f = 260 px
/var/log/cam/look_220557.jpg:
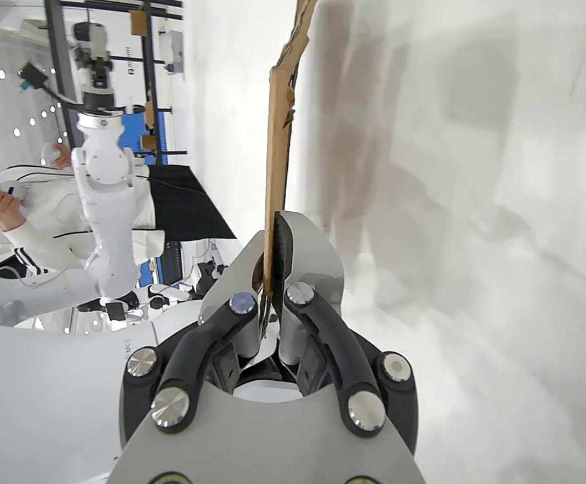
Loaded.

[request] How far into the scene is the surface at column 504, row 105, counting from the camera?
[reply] 11.0 cm
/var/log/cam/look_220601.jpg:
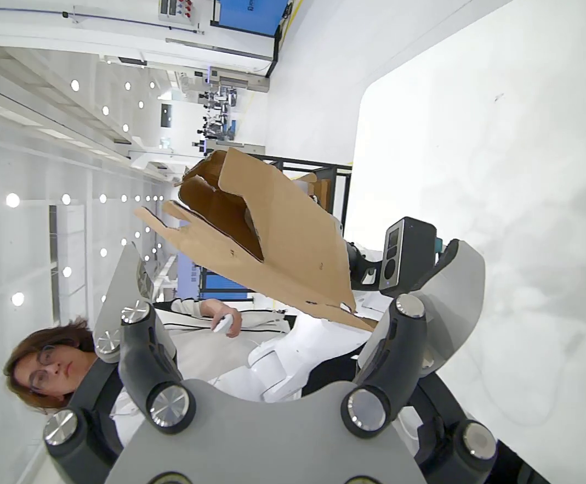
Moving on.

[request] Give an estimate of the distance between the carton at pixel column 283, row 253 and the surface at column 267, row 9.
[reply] 478.7 cm
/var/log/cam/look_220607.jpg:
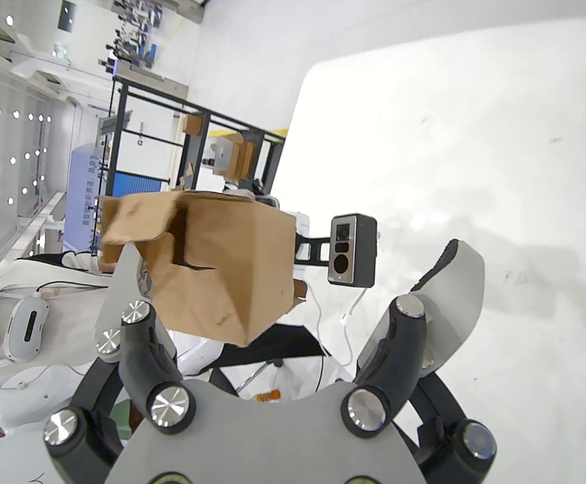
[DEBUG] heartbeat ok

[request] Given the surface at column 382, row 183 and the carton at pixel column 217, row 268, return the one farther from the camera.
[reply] the surface at column 382, row 183
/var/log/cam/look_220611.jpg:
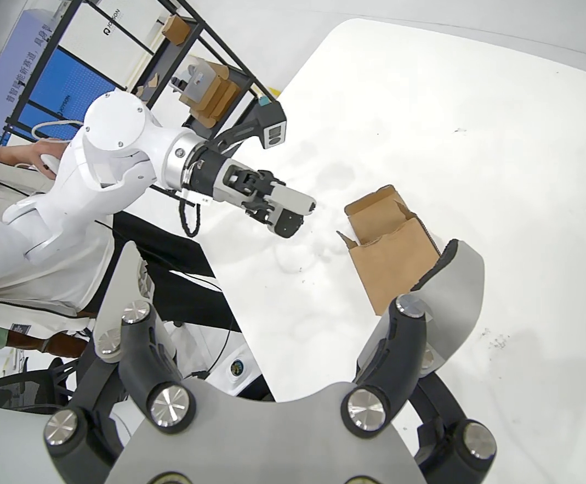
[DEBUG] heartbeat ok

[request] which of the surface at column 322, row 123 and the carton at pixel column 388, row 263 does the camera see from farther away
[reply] the surface at column 322, row 123
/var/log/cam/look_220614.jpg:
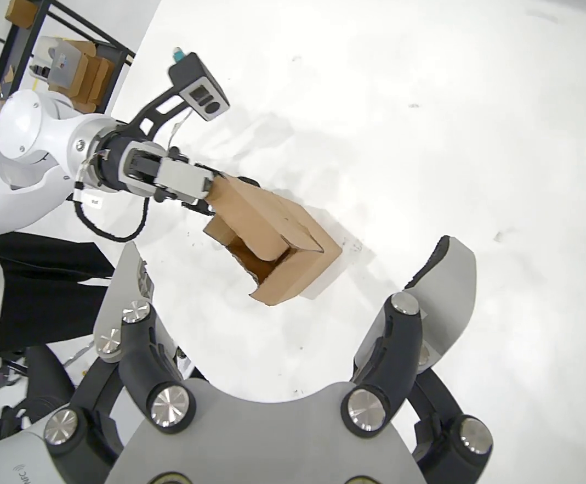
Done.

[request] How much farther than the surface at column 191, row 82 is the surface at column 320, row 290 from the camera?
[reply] 9.6 cm
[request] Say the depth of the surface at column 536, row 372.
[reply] 23.7 cm
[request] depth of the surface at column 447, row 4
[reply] 27.0 cm
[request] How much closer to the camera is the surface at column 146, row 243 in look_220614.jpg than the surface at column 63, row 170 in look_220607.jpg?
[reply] 406.0 cm
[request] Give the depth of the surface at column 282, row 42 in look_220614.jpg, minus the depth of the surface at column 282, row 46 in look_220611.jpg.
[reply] -149.3 cm
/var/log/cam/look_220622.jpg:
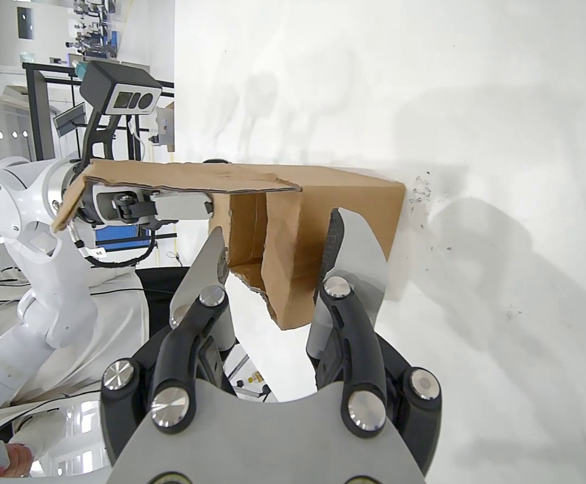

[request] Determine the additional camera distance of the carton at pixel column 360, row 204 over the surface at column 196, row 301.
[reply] 5.6 cm
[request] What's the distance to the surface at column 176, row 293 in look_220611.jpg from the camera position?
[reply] 88.3 cm
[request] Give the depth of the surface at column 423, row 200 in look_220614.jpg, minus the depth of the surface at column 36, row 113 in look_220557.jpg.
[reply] -389.0 cm
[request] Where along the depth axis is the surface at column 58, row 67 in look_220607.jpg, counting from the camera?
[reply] 372.9 cm
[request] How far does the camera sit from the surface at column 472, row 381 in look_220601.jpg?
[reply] 40.3 cm
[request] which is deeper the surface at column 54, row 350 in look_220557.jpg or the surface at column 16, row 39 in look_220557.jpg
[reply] the surface at column 16, row 39 in look_220557.jpg
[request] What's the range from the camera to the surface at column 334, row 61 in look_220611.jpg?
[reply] 53.1 cm
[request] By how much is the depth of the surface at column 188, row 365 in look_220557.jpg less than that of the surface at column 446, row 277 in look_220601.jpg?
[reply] 2.7 cm
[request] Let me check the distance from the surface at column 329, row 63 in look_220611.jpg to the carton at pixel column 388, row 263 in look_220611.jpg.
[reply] 47.4 cm
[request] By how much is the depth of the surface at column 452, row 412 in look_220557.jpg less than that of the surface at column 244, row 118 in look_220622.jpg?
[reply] 15.0 cm
